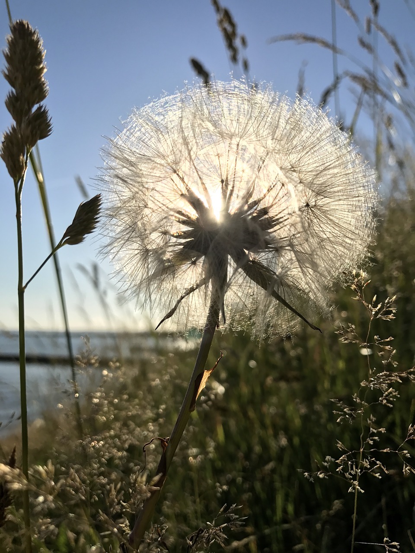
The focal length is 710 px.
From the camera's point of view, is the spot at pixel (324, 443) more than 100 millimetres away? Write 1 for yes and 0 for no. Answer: 1
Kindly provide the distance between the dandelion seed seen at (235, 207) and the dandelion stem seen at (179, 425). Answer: 75 millimetres
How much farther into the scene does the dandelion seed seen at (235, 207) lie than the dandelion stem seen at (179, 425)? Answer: 38 millimetres
